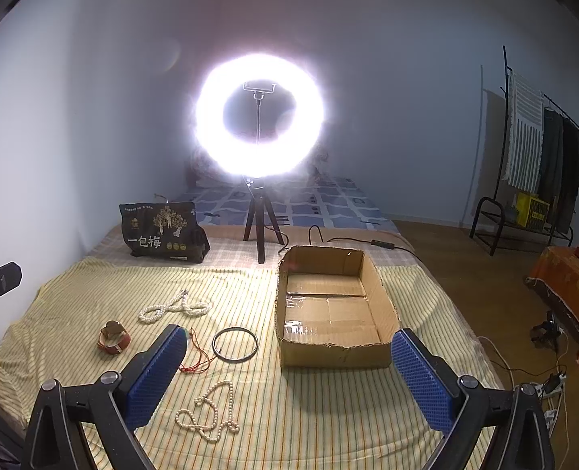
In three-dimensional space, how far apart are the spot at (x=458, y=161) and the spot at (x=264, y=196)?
The estimated distance from the spot at (x=264, y=196) to the spot at (x=458, y=161) is 6 ft.
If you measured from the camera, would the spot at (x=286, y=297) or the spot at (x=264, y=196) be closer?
Between the spot at (x=286, y=297) and the spot at (x=264, y=196), the one closer to the camera is the spot at (x=286, y=297).
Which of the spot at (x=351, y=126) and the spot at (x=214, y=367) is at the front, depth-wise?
In the comparison between the spot at (x=351, y=126) and the spot at (x=214, y=367), the closer to the camera is the spot at (x=214, y=367).
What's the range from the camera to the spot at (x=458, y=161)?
From the lens, the spot at (x=458, y=161) is about 6 ft away.
